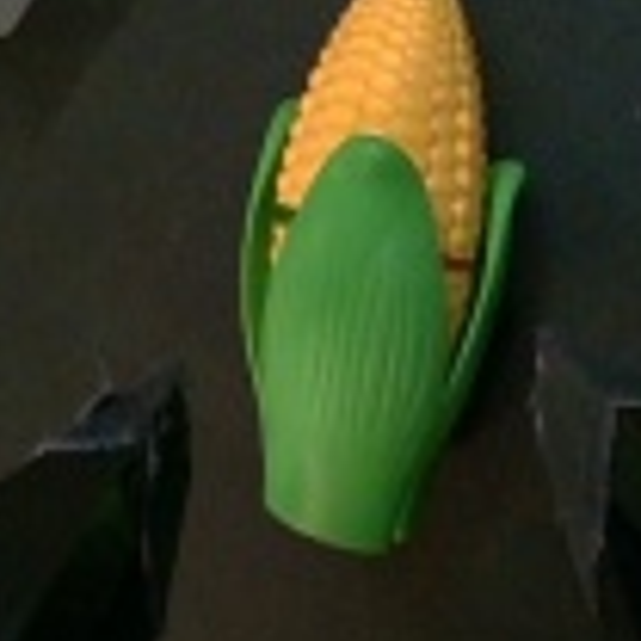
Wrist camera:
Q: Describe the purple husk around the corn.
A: The husk around the corn is green, not purple.
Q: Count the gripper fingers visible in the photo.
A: Two gripper fingers are visible, one on each side.
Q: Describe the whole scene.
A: An ear of corn that looks like a plastic toy lies on a dark surface, with its top cut off by the upper edge of the photo. Dark parts of the gripper show at the lower left and lower right.
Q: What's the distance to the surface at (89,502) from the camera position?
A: around 102mm
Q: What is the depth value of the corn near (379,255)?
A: around 166mm
